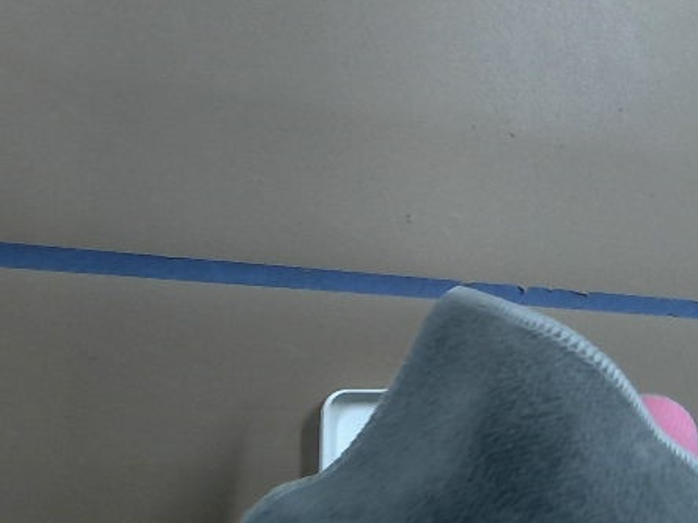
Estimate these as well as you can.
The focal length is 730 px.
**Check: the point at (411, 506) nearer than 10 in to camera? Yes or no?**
Yes

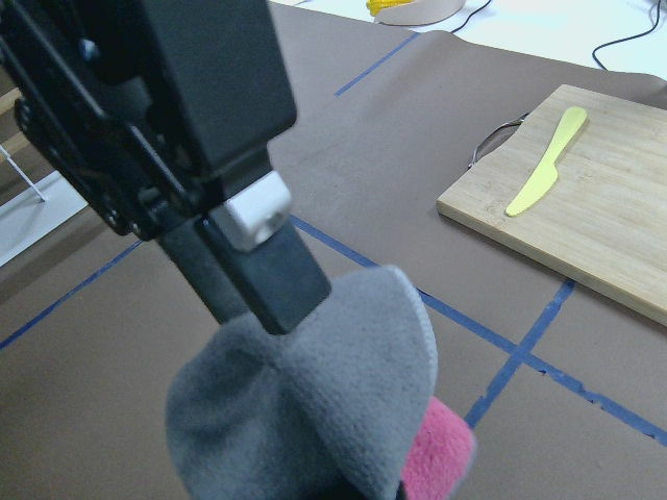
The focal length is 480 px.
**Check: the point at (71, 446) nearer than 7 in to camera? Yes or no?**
No

